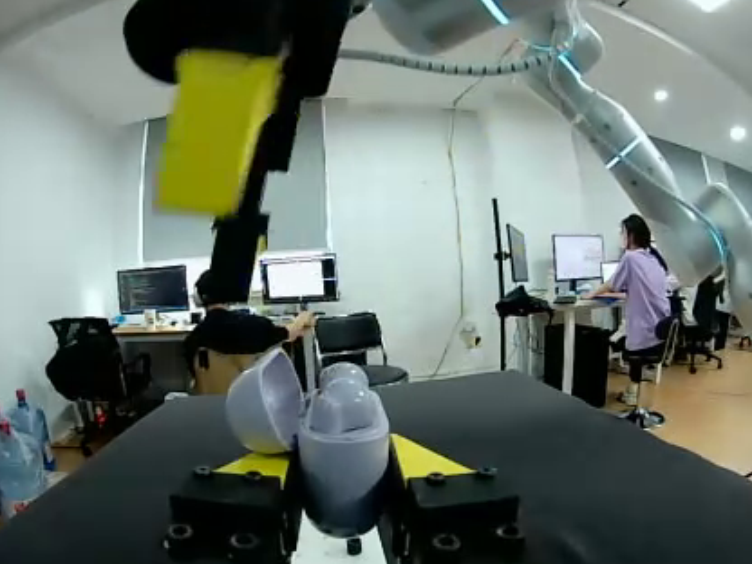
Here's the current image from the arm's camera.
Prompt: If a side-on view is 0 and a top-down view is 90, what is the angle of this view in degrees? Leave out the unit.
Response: 1

